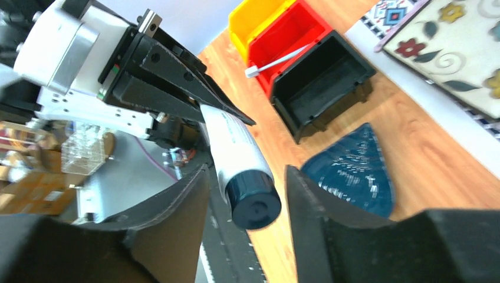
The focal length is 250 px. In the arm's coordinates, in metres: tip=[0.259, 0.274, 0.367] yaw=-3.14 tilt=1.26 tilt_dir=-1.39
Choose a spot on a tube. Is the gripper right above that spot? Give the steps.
Tube: at (245, 177)
Where the gripper would land: (237, 170)
Error right in the image: about 0.013 m
Error up in the image: about -0.007 m
Image right, in the arm's axes = (cos(yaw), sin(yaw)) = (cos(-3.14), sin(-3.14)) = (-1.000, -0.002)
Image up, in the arm's axes = (-sin(yaw), cos(yaw)) = (0.002, -1.000)
Move = error right * image right + error up * image up = 0.013 * (-1.000, -0.002) + (-0.007) * (0.002, -1.000) = (-0.013, 0.007) m
Goal = tip + move = (0.259, 0.274) + (-0.013, 0.007) = (0.246, 0.281) m
Distance to move = sqrt((-0.013)^2 + 0.007^2) = 0.015 m
Lined up (within 0.02 m)? 0.015 < 0.02, so yes
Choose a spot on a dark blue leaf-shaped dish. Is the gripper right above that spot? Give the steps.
Dark blue leaf-shaped dish: at (348, 170)
Where the gripper would land: (237, 170)
Error right in the image: about 0.012 m
Error up in the image: about 0.061 m
Image right, in the arm's axes = (cos(yaw), sin(yaw)) = (cos(-3.14), sin(-3.14)) = (-1.000, -0.002)
Image up, in the arm's axes = (-sin(yaw), cos(yaw)) = (0.002, -1.000)
Move = error right * image right + error up * image up = 0.012 * (-1.000, -0.002) + 0.061 * (0.002, -1.000) = (-0.012, -0.061) m
Goal = tip + move = (0.259, 0.274) + (-0.012, -0.061) = (0.247, 0.213) m
Distance to move = sqrt((-0.012)^2 + (-0.061)^2) = 0.062 m
Lined up (within 0.02 m)? 0.062 >= 0.02, so no
